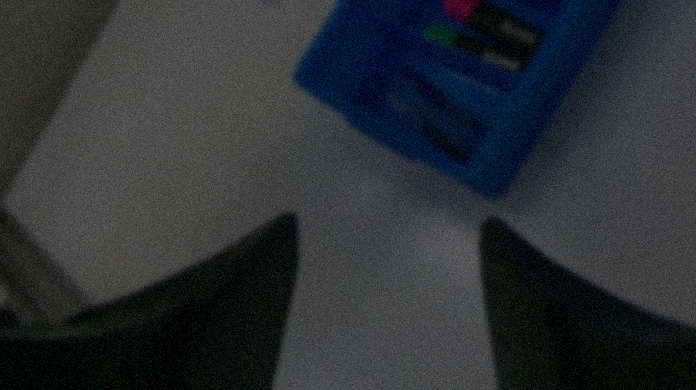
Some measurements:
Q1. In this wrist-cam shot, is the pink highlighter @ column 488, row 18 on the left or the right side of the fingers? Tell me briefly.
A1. The pink highlighter @ column 488, row 18? right.

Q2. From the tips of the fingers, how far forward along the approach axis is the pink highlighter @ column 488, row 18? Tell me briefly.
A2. Approximately 306 mm.

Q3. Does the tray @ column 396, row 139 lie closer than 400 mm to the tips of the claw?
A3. yes

